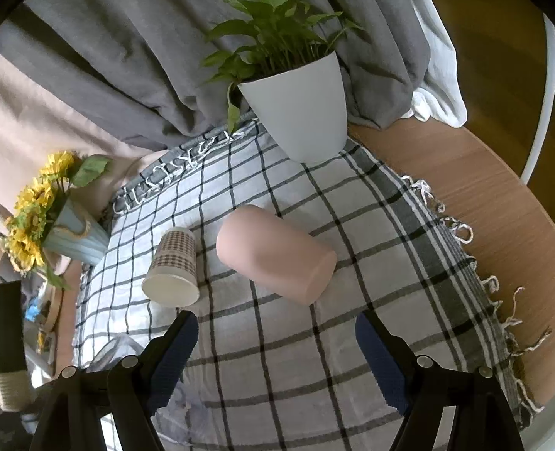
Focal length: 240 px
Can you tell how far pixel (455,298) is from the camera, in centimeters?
roughly 17 centimeters
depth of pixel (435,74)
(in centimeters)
roughly 26 centimeters
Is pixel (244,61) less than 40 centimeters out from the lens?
yes
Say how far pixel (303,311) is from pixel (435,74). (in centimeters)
roughly 41 centimeters
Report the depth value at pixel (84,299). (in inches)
roughly 16 inches
